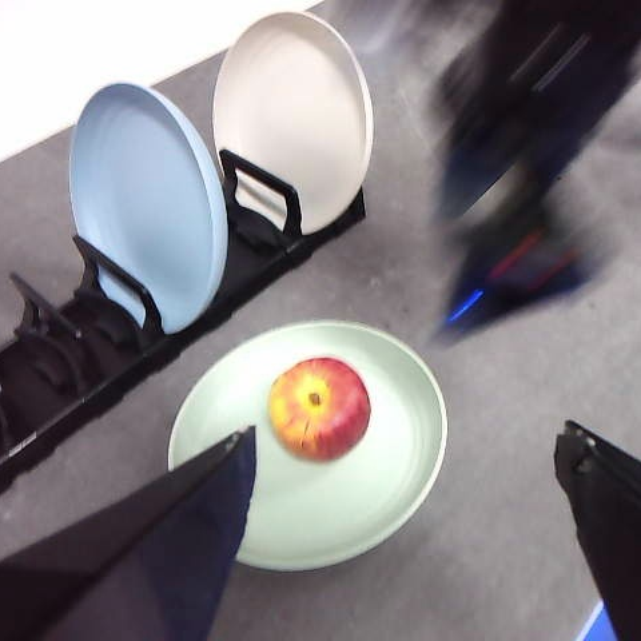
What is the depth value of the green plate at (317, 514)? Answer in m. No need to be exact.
roughly 0.42 m

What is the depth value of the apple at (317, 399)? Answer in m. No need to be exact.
roughly 0.42 m

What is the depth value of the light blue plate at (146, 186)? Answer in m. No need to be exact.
roughly 0.51 m

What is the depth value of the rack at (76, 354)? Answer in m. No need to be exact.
roughly 0.50 m

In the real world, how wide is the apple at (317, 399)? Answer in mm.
roughly 68 mm

